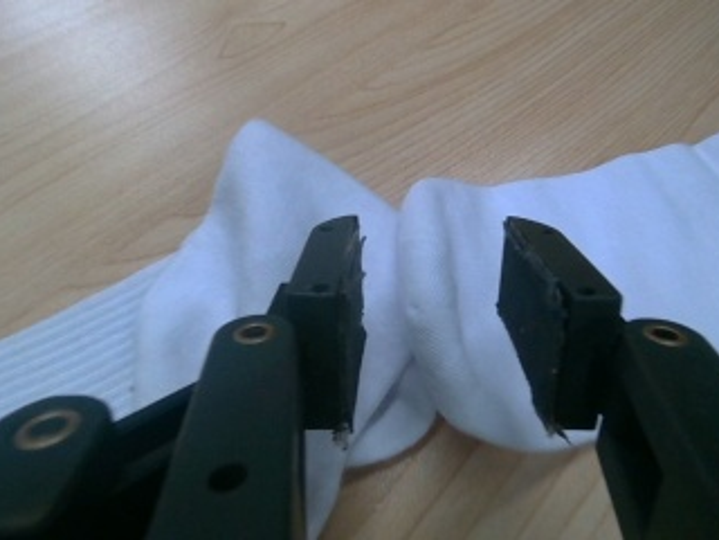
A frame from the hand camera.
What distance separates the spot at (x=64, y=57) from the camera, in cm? About 19.4 centimeters from the camera.
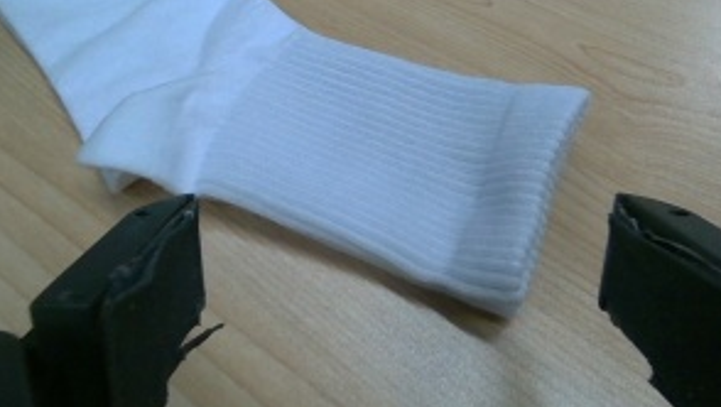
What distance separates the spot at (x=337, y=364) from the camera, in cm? About 14.4 centimeters from the camera.
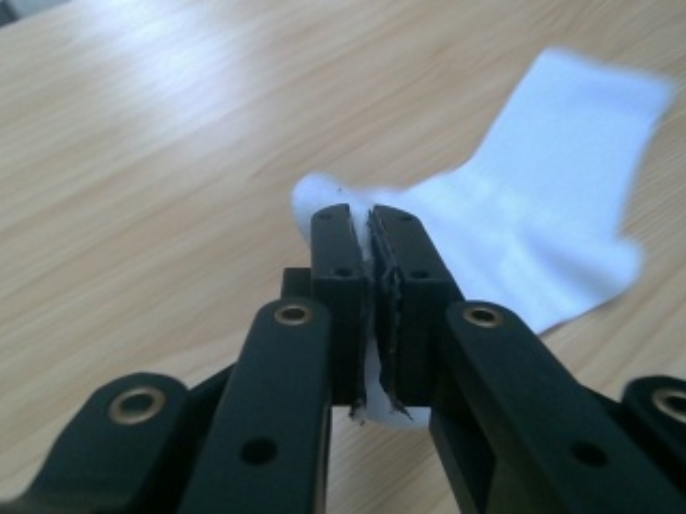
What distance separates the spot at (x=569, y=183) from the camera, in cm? About 21.8 centimeters from the camera.
